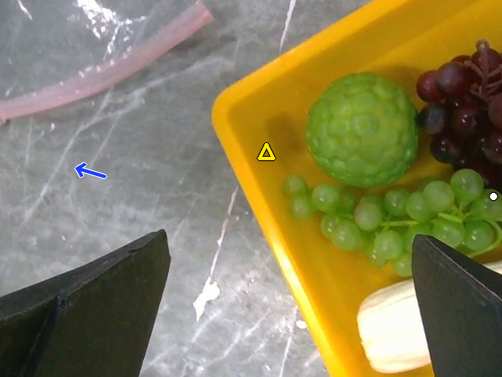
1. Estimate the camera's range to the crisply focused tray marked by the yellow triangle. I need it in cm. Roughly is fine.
31 centimetres
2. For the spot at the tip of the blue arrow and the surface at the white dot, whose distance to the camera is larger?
the spot at the tip of the blue arrow
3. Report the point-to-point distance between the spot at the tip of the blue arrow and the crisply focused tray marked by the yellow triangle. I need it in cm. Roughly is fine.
19 centimetres
